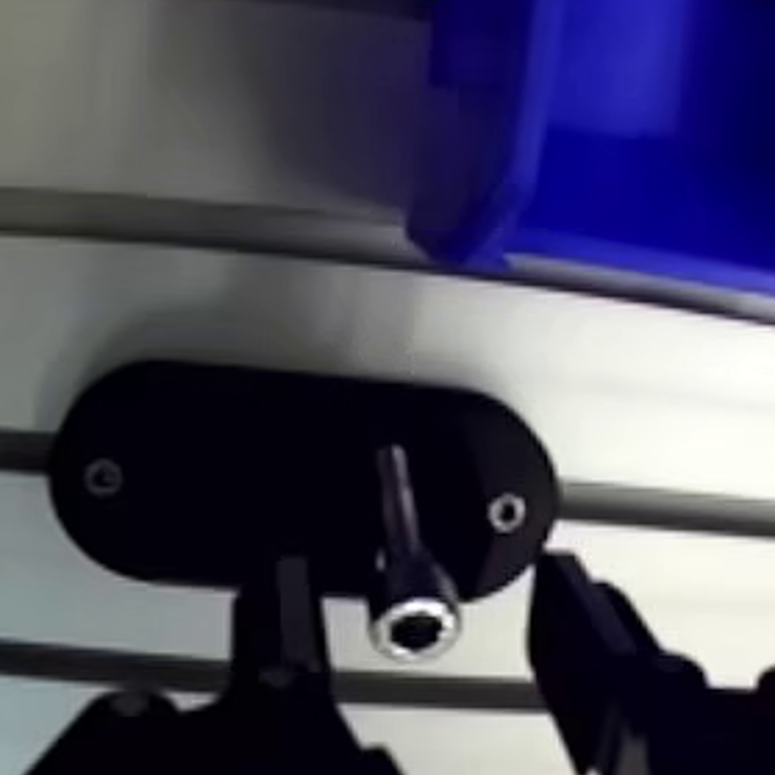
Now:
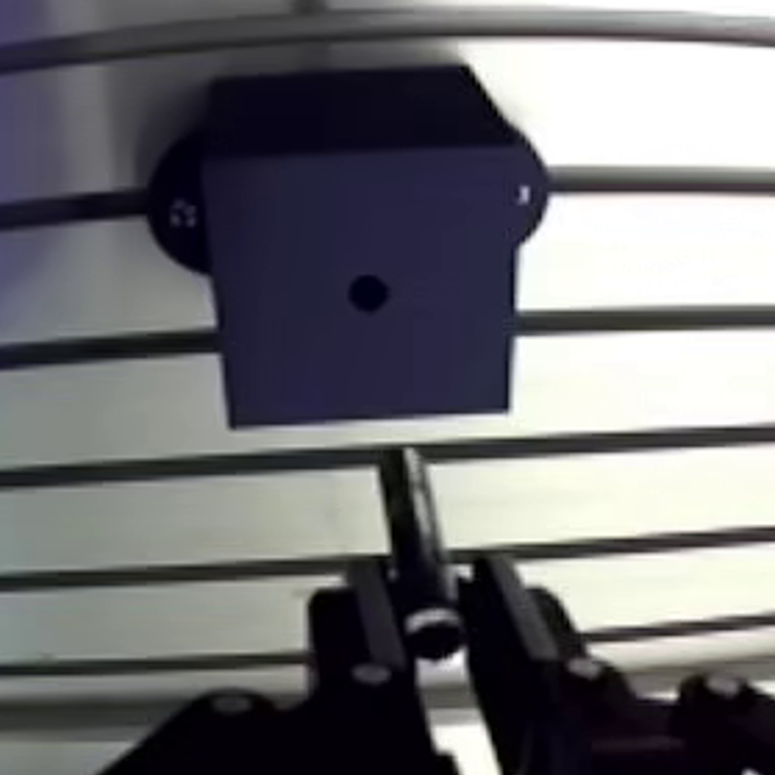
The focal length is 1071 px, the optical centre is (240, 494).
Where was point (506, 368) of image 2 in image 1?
out of view
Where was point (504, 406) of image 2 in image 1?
out of view
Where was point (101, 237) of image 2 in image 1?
out of view
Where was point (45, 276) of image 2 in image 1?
out of view
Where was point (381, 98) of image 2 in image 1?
out of view
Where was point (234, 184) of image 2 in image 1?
out of view
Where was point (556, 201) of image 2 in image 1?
out of view
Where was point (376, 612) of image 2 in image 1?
on the gripper
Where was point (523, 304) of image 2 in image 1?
out of view
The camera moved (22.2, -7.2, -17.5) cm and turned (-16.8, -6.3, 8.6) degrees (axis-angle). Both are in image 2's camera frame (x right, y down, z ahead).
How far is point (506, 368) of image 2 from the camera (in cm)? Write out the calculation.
Match in image 1: out of view, so can't triangulate
Depth ~ 26.6 cm
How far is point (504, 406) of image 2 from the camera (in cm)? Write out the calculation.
Match in image 1: out of view, so can't triangulate
Depth ~ 27.3 cm
